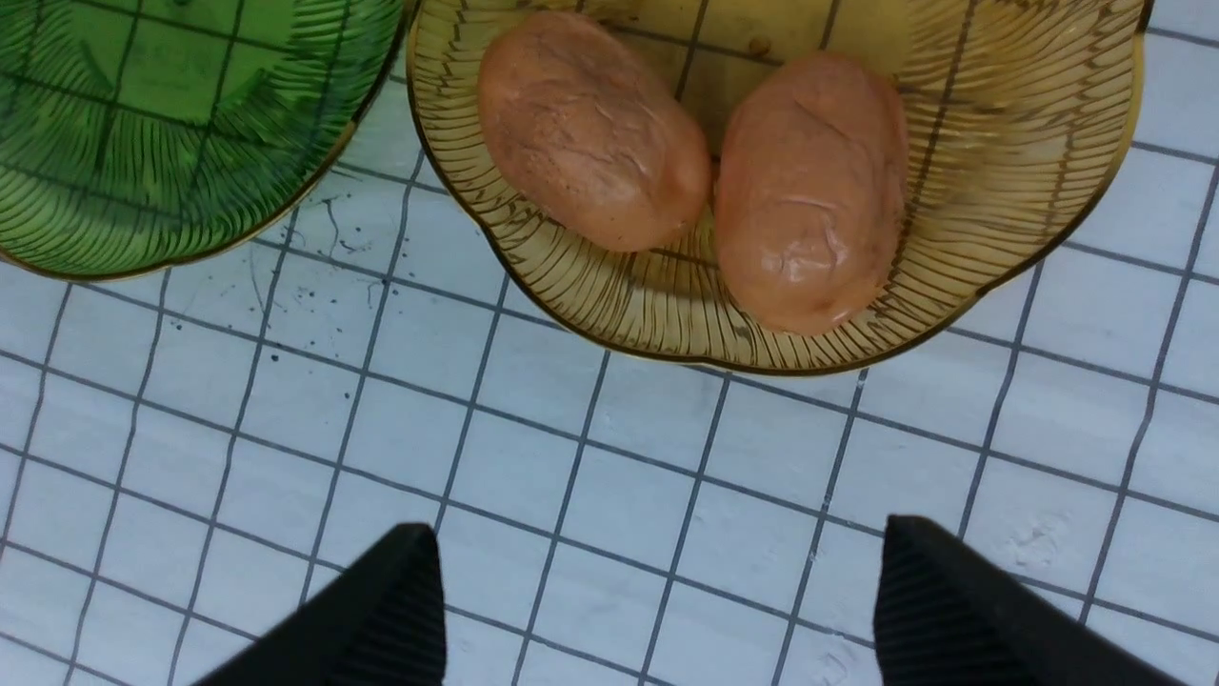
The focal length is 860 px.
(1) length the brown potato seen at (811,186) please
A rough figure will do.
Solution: About 4 inches
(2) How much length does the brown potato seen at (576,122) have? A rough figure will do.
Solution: About 4 inches
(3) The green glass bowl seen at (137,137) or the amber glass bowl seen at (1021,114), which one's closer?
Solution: The amber glass bowl
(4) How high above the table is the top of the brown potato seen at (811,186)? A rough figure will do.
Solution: About 3 inches
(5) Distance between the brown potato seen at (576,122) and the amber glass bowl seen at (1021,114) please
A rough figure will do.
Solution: About 6 inches
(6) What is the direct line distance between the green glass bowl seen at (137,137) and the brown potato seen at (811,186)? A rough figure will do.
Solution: About 12 inches
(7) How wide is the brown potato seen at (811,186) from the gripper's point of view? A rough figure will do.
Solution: About 2 inches
